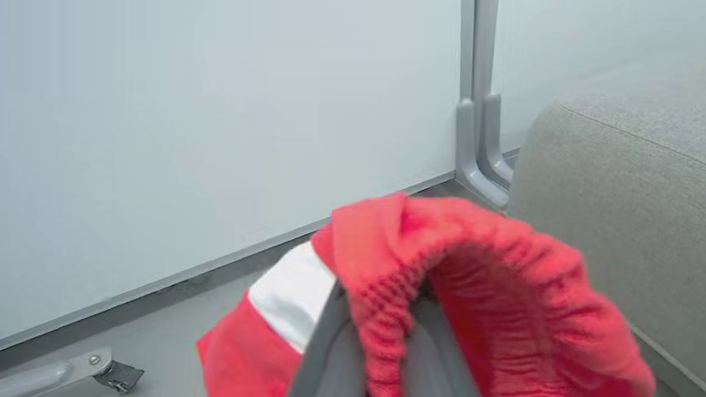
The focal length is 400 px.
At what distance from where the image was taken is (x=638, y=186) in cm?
41.1

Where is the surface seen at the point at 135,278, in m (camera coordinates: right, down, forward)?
(-0.367, 0.136, 0.675)

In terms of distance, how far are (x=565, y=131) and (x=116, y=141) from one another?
1.986ft

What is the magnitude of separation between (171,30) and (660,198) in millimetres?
613

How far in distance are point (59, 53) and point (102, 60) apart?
4.6cm

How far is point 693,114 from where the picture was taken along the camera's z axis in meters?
0.404

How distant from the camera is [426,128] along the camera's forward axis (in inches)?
30.80

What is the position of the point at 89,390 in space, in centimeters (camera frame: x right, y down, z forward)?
(-42.1, 30.6, 62.3)

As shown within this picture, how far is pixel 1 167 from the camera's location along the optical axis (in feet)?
1.716

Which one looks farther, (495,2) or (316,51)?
(495,2)

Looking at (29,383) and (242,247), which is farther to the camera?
(242,247)

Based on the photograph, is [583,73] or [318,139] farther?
[583,73]

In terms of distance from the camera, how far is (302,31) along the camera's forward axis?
0.604m

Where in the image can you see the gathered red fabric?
(500, 304)

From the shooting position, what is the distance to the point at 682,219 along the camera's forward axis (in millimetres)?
371

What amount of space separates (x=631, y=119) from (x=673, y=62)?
0.509ft

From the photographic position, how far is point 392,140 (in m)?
0.762

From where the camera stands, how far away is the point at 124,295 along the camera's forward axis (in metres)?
0.682
